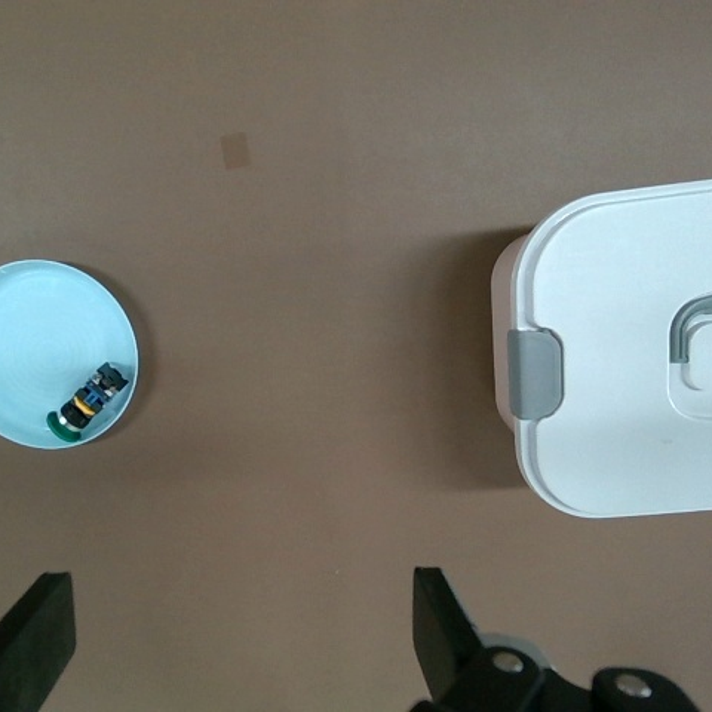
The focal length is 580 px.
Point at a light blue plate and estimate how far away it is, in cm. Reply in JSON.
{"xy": [33, 330], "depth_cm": 55.8}
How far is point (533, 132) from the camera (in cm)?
51.8
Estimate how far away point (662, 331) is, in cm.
39.7
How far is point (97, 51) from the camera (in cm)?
51.4
